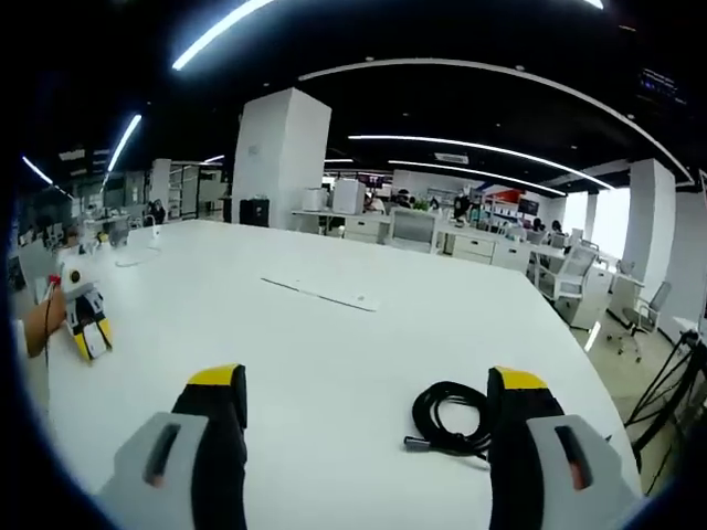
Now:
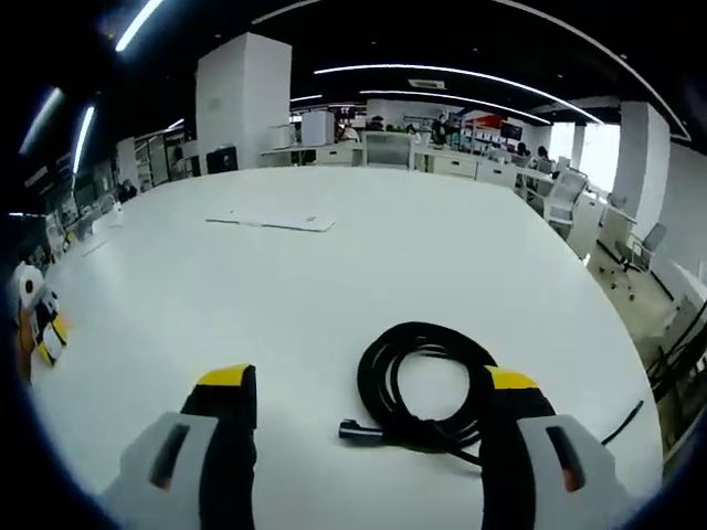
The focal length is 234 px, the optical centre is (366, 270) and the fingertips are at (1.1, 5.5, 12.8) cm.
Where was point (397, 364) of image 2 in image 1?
[437, 405]
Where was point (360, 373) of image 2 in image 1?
[414, 410]
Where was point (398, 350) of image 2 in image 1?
[436, 398]
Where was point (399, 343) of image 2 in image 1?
[437, 394]
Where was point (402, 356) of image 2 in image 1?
[439, 401]
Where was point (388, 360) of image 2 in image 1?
[431, 403]
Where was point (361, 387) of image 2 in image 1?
[415, 418]
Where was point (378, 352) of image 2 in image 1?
[426, 398]
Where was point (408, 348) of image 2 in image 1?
[442, 397]
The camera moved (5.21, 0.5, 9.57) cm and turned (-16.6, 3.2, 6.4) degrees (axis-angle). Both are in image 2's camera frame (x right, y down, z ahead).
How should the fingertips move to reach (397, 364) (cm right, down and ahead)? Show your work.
Same point in image 1: (437, 405)
Lens distortion: too large to triangulate
Estimated depth ≈ 14.7 cm
Right of the camera ≈ 2.1 cm
Down from the camera ≈ 6.3 cm
Offset = (right, down, depth) - fingertips = (2.1, 6.3, 14.7) - (1.1, 5.5, 12.8) = (1.0, 0.8, 1.9) cm
If I closed now, would that point be between the fingertips? no
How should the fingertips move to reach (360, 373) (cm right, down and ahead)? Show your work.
Same point in image 1: (414, 410)
Lens distortion: too large to triangulate
Estimated depth ≈ 14.1 cm
Right of the camera ≈ -0.4 cm
Down from the camera ≈ 6.7 cm
Offset = (right, down, depth) - fingertips = (-0.4, 6.7, 14.1) - (1.1, 5.5, 12.8) = (-1.5, 1.2, 1.3) cm
If I closed now, would that point be between the fingertips? maybe
